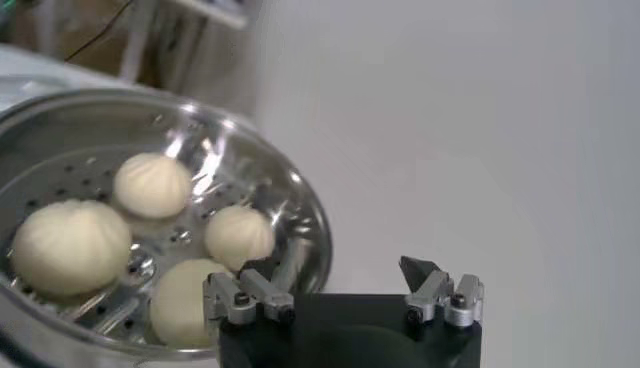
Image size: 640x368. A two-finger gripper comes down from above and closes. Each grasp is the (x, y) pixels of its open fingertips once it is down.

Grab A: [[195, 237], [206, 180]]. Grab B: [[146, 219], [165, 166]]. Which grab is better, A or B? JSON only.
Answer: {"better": "B", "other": "misses"}

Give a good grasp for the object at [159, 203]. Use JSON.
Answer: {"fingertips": [[105, 177], [195, 200]]}

